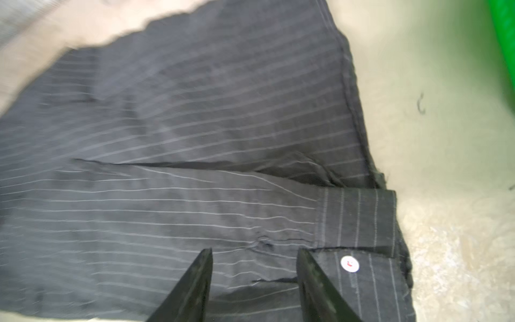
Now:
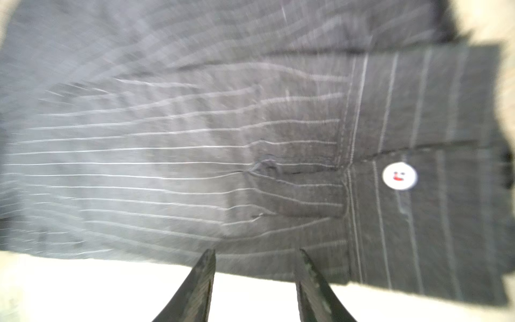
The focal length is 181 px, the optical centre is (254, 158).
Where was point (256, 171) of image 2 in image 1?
[255, 247]
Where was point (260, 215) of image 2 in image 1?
[258, 280]
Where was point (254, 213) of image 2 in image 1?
[253, 279]
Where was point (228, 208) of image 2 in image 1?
[233, 275]
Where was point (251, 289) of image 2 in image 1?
out of view
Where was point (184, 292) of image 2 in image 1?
on the gripper
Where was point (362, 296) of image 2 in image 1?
out of view
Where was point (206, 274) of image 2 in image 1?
on the gripper
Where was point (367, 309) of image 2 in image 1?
out of view
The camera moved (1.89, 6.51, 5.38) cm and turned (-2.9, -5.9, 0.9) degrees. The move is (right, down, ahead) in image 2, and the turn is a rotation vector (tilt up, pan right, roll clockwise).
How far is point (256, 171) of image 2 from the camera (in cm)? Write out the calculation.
Same point in image 1: (255, 247)
Lens distortion: small, but non-square pixels can throw off triangulation
Depth by eye ~ 12.6 cm
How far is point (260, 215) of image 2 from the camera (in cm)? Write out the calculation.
Same point in image 1: (258, 280)
Lens distortion: small, but non-square pixels can throw off triangulation
Depth by eye ~ 13.1 cm
